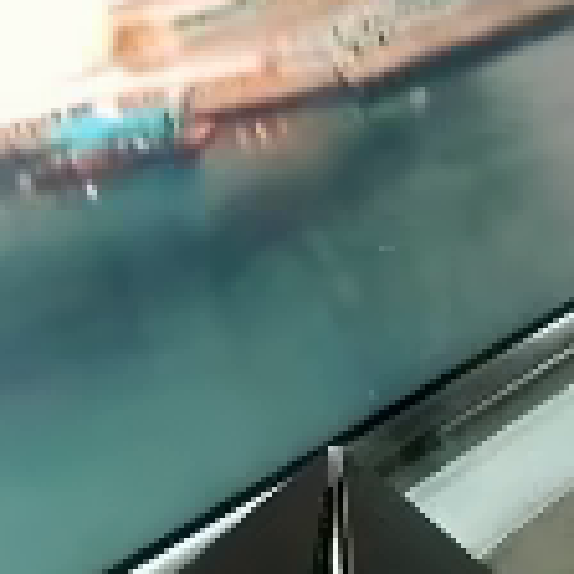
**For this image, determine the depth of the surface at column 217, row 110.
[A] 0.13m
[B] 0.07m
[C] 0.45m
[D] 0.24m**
C

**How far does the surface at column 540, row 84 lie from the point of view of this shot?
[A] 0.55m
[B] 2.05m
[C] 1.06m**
A

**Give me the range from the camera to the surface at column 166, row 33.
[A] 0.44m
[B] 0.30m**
A

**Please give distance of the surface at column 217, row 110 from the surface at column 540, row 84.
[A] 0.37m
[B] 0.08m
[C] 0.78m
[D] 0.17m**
D

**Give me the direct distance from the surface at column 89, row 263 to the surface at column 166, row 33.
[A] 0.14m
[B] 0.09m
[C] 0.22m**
B

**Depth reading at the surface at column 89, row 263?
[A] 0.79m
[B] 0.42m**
B

